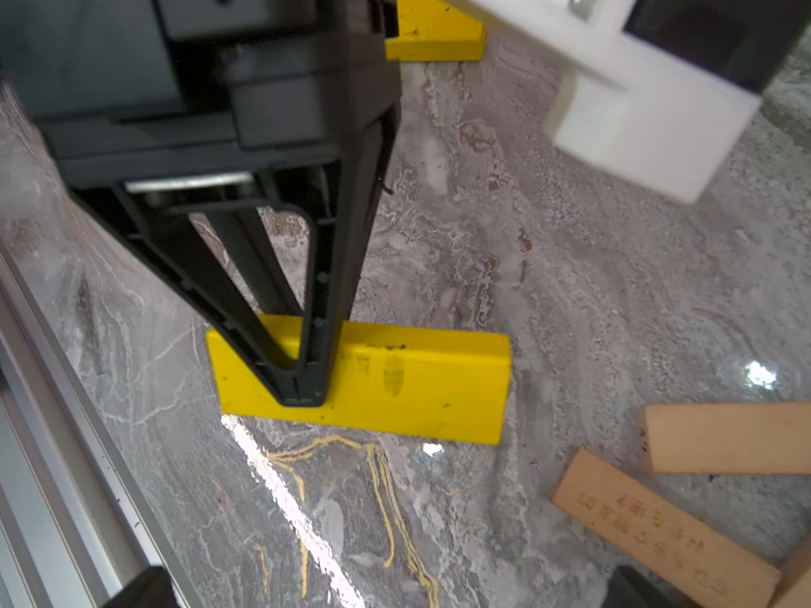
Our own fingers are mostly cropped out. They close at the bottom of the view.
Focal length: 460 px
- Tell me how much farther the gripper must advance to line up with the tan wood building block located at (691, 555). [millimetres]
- about 54 mm
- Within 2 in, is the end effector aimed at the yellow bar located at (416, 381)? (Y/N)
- Y
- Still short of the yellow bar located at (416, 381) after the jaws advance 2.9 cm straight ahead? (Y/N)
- Y
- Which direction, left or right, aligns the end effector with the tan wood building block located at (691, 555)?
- right
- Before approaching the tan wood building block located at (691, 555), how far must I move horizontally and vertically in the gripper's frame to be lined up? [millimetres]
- right by 112 mm / down by 54 mm
